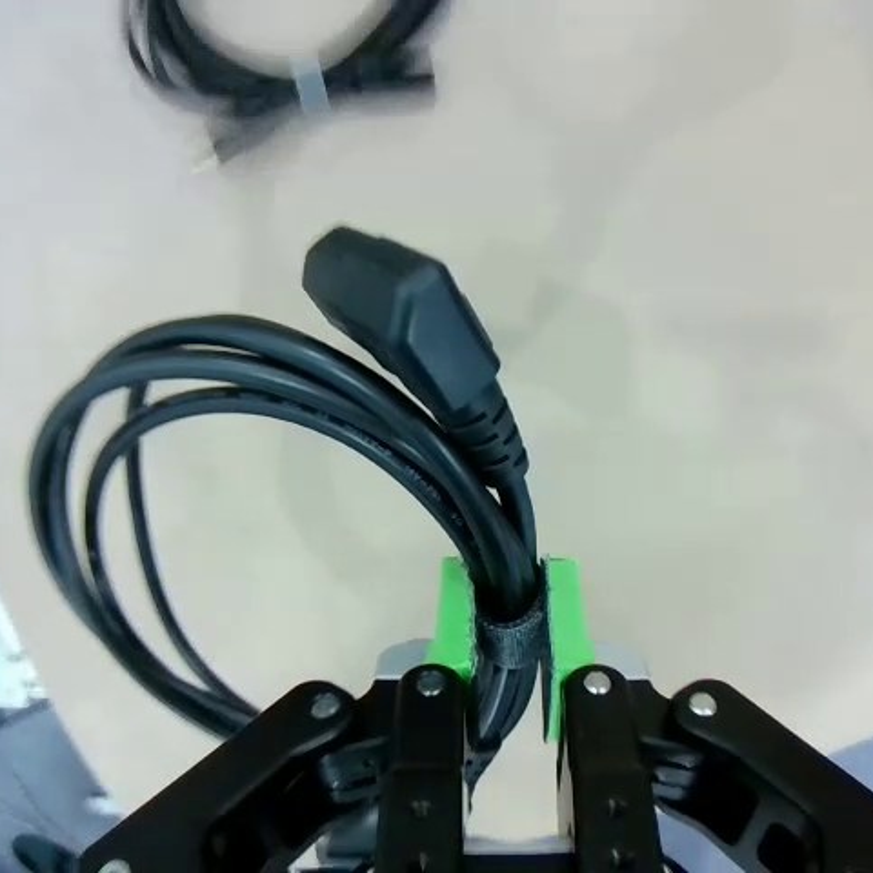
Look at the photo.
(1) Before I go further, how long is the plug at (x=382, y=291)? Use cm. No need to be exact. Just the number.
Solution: 5
